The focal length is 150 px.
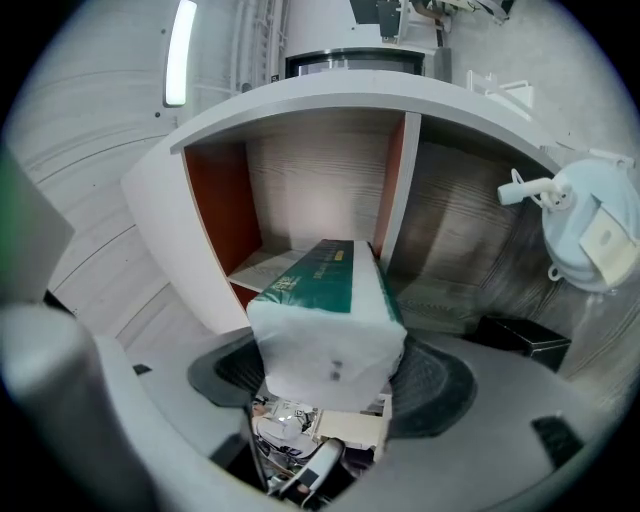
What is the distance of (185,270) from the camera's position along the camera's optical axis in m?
0.723

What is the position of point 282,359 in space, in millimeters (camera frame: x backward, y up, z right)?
(-60, -48, -19)

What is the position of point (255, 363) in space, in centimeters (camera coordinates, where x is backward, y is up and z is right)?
(-6.3, -5.5, -3.5)

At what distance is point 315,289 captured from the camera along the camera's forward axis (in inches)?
2.79

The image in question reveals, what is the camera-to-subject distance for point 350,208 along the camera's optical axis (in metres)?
0.260

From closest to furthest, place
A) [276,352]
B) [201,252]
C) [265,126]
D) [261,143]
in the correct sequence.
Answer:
1. [276,352]
2. [265,126]
3. [261,143]
4. [201,252]

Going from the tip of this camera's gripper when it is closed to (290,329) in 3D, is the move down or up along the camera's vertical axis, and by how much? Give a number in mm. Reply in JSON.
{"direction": "up", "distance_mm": 23}

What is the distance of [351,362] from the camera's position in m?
0.054

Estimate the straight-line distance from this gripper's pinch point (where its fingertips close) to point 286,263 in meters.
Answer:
0.226

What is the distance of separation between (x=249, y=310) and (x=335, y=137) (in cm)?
25.4

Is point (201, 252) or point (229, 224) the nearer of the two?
point (229, 224)

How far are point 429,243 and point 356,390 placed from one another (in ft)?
0.898

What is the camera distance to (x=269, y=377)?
0.069 meters

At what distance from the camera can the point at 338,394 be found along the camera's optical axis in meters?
0.061

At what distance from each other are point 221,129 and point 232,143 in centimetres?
12.8

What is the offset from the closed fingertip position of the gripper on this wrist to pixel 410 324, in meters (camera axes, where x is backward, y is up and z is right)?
(-0.097, -0.054, 0.139)

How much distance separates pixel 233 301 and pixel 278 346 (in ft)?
2.571

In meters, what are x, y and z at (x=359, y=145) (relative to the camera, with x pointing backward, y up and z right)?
(-0.198, 0.166, 0.053)

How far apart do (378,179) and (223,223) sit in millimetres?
279

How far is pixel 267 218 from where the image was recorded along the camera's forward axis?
32.4 centimetres

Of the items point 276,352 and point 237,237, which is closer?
point 276,352

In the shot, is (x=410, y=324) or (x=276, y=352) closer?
(x=276, y=352)

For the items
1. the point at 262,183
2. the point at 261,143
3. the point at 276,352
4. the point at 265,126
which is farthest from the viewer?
the point at 262,183

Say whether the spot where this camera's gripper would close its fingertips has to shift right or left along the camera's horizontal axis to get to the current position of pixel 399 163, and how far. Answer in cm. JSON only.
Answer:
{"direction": "right", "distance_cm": 6.6}

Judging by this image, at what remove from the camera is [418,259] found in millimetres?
271

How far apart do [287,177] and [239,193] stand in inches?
4.00

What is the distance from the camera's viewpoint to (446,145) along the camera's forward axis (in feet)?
0.498
